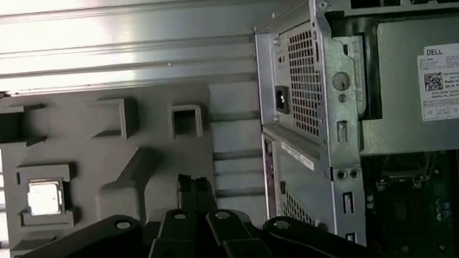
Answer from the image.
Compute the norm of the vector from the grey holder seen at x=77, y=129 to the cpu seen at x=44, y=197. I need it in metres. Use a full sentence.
The actual distance between the grey holder and the cpu is close to 0.074 metres.
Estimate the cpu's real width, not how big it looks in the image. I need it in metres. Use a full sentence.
The real-world width of the cpu is close to 0.035 metres.
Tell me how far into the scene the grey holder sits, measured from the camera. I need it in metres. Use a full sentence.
In this image, the depth of the grey holder is roughly 0.353 metres.
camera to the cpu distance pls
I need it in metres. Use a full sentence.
The camera is separated from the cpu by 0.341 metres.
